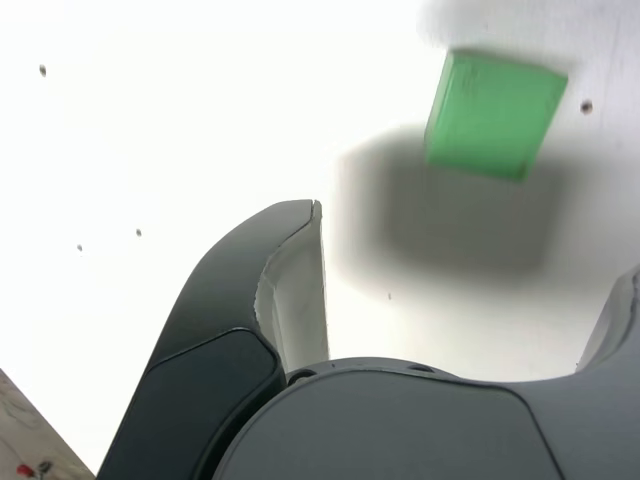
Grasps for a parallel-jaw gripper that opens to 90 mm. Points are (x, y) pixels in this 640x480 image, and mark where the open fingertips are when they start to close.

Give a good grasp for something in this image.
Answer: [[409, 93], [556, 123]]

